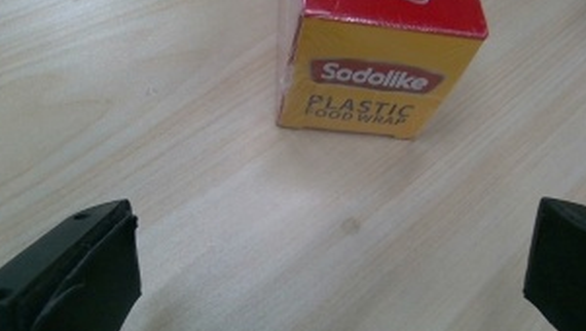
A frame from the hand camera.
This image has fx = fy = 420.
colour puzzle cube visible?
No
How far off is pixel (491, 220) from whoever took this picture? Reply in plain English.
Its depth is about 5.9 in.
Range to the box near (378, 51)? Reply in plain English.
It's about 4.8 in away.
Where along the depth axis is pixel (257, 43), counting from the camera? Reply in plain English.
Close to 6.8 in.
